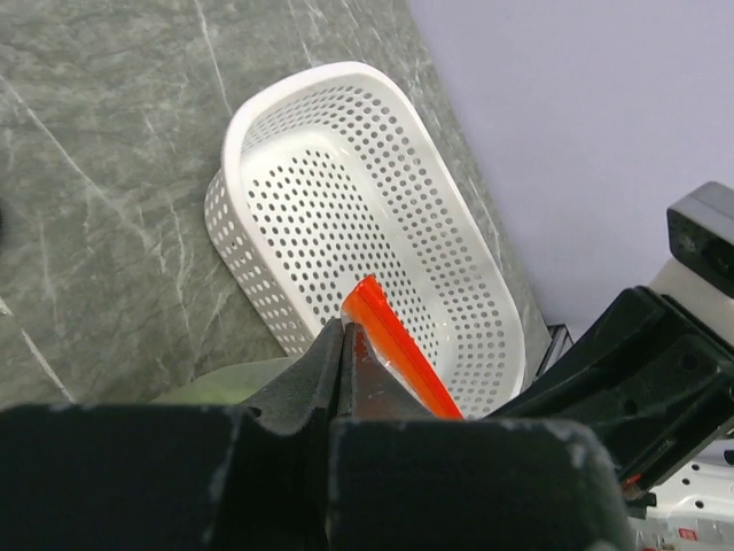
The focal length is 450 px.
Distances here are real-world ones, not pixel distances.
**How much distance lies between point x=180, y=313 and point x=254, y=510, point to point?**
11.7 inches

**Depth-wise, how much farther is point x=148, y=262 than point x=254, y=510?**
10.4 inches

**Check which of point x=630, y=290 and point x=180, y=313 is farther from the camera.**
point x=180, y=313

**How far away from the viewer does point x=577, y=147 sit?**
25.4 inches

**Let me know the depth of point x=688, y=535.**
29.7 inches

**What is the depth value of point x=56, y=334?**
10.4 inches

